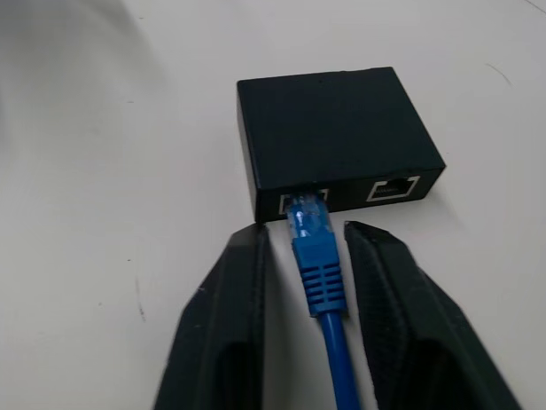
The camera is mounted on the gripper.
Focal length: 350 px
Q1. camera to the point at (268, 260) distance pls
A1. In this image, the depth of the point at (268, 260) is roughly 103 millimeters.

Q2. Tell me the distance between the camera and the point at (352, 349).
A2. The camera depth at the point at (352, 349) is 92 millimeters.

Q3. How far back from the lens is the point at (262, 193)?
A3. Relative to the camera, the point at (262, 193) sits at a depth of 96 millimeters.

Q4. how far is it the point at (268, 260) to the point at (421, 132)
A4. The actual distance between the point at (268, 260) and the point at (421, 132) is close to 61 millimeters.

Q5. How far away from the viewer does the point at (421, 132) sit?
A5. The point at (421, 132) appears at a camera distance of 107 millimeters.

